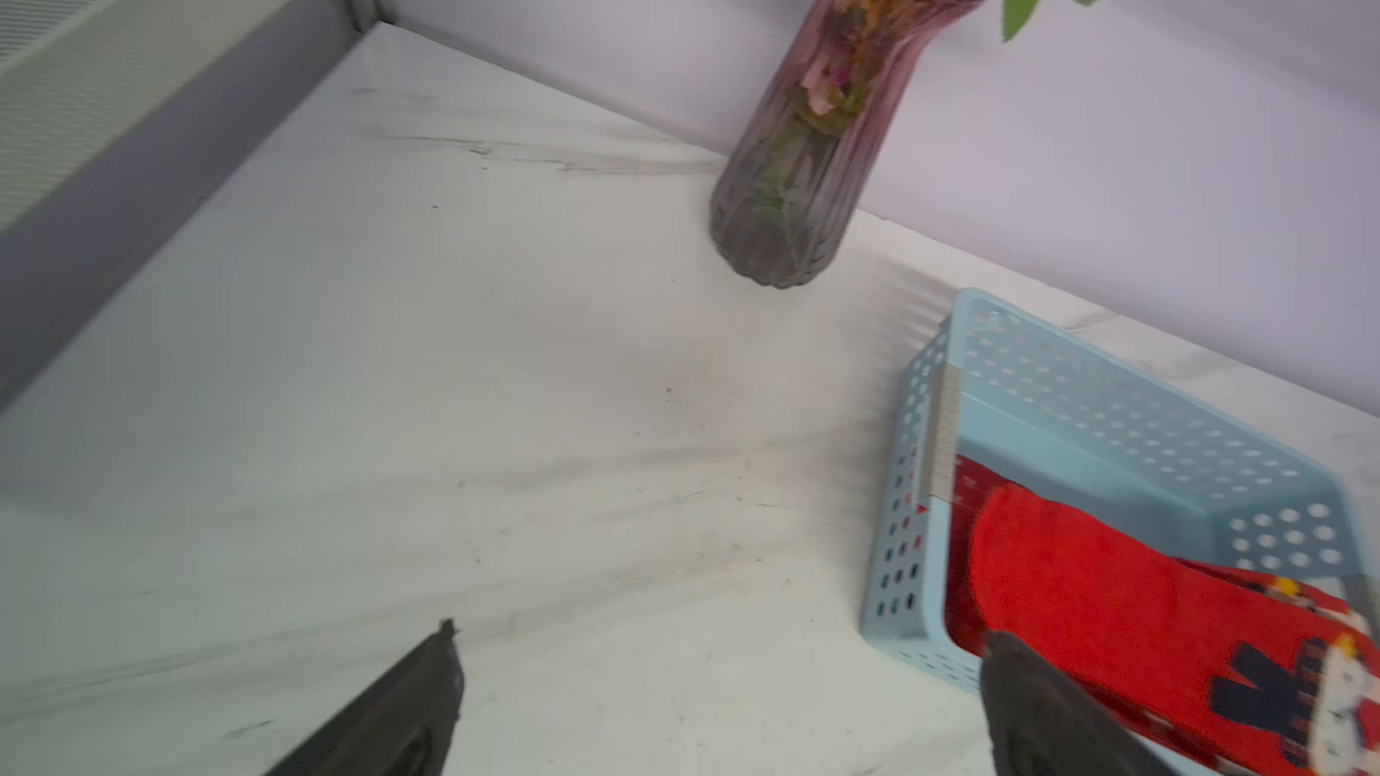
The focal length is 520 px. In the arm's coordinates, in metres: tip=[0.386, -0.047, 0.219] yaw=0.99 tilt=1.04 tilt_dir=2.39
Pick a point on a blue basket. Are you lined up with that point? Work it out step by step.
Blue basket: pixel (1014, 397)
Spot straight below the gripper: (622, 694)
Error right in the image ≈ 0.266 m
Error up in the image ≈ 0.177 m
Image right, in the arm's axes = (cos(yaw), sin(yaw)) = (cos(0.99), sin(0.99)) = (0.549, 0.836)
Image up, in the arm's axes = (-sin(yaw), cos(yaw)) = (-0.836, 0.549)
Move = error right * image right + error up * image up = 0.266 * (0.549, 0.836) + 0.177 * (-0.836, 0.549) = (-0.002, 0.320) m
New position = tip + move = (0.386, -0.047) + (-0.002, 0.320) = (0.384, 0.273) m
Distance to move = sqrt((-0.002)^2 + 0.320^2) = 0.320 m
Lined up (within 0.02 m)? 0.320 >= 0.02, so no
